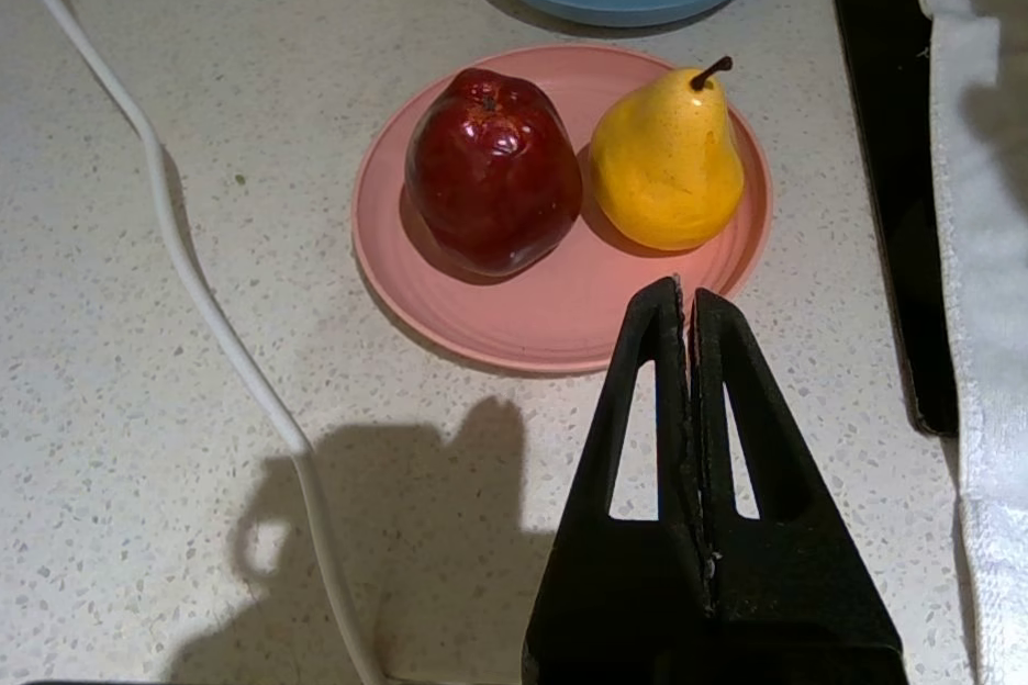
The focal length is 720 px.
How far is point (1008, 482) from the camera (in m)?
0.285
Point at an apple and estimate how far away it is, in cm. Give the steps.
Location: (491, 159)
Opposite edges: (441, 92), (546, 253)
Span in pixels = sqrt((546 - 441)^2 + (253 - 92)^2) = 192 px
Physical span: about 7.4 cm
Depth = focal length * physical span / span in pixels = 720 * 7.4 / 192 = 27.8 cm
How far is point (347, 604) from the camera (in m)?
0.259
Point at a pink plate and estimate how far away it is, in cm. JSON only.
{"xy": [535, 321], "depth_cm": 31.5}
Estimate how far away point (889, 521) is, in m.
0.284
